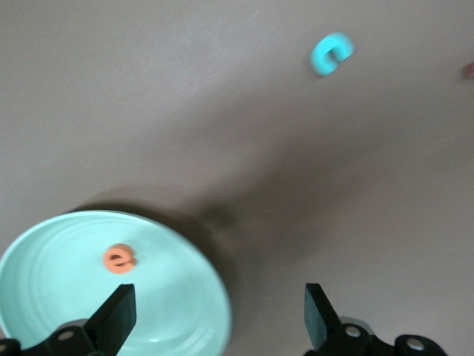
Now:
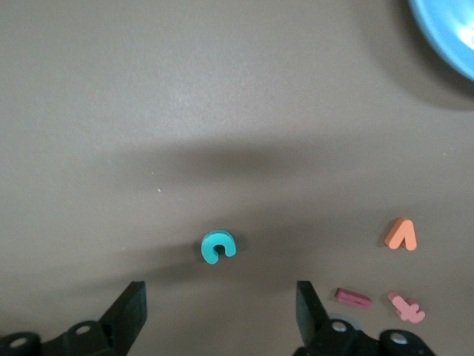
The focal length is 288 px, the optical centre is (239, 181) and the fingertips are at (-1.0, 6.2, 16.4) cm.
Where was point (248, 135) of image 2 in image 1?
out of view
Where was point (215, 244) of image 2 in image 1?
[326, 52]
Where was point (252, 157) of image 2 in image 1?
out of view
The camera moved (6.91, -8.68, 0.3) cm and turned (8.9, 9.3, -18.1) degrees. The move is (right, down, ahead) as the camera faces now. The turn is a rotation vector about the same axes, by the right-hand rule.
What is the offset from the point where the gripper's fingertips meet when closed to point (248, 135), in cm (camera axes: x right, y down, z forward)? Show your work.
In image 1: out of view, so can't triangulate
Estimated depth ≈ 20.3 cm
Right of the camera = (x - centre x) × depth / focal length = (248 - 239) × 20.3 / 288 = 0.6 cm
Down from the camera = (y - centre y) × depth / focal length = (135 - 181) × 20.3 / 288 = -3.2 cm
From the fingertips = (right, down, depth) - fingertips = (0.6, -3.2, 20.3) - (-1.0, 6.2, 16.4) = (1.6, -9.4, 3.9) cm
Between the fingers? no
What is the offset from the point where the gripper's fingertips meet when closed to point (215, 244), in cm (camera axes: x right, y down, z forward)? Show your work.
In image 1: (326, 52)
Lens distortion: small
With the camera's turn undone = (326, 52) rotated by (-8.9, -9.3, 18.1) degrees = (300, 129)
Disparity in y = 129 - 244 = -115 px
Pixels from centre = 129 - 181 = -52 px
Depth = (focal length × move down - pixels from centre × move ahead) / disparity = (288 × (-8.68) - (-52) × 0.3) / (-115) = (-2499.84 - (-15.6)) / (-115) = -2484.24 / (-115) = 21.6 cm
Right of the camera = (x - centre x) × depth / focal length = (215 - 239) × 21.6 / 288 = -1.8 cm
Down from the camera = (y - centre y) × depth / focal length = (244 - 181) × 21.6 / 288 = 4.7 cm
From the fingertips = (right, down, depth) - fingertips = (-1.8, 4.7, 21.6) - (-1.0, 6.2, 16.4) = (-0.8, -1.5, 5.2) cm
Between the fingers? no
